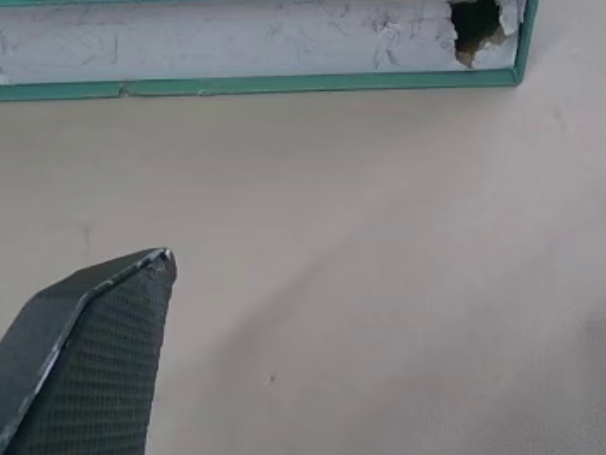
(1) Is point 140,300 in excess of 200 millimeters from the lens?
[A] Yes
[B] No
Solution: B
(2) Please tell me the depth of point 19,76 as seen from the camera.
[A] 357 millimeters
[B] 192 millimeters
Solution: B
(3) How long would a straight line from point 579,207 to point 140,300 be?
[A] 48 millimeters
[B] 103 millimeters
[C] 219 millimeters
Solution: B
